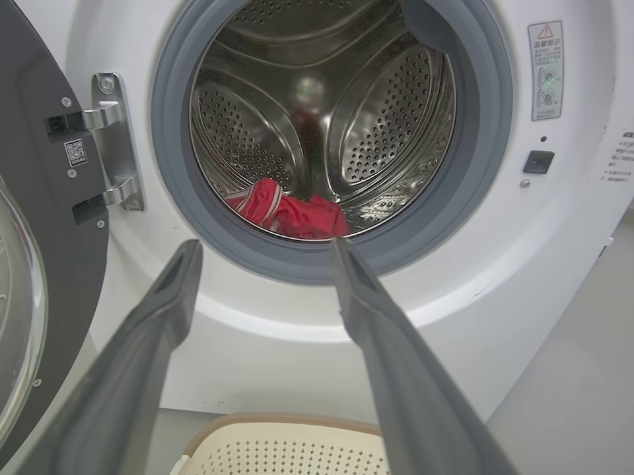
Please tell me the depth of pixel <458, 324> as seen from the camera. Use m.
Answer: 0.424 meters
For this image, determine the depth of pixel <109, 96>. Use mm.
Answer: 278 millimeters
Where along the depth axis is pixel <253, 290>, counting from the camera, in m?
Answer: 0.417 meters
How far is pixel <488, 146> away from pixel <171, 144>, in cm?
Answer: 30.5 centimeters
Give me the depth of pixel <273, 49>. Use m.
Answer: 0.594 meters
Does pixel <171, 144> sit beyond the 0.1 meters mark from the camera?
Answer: yes
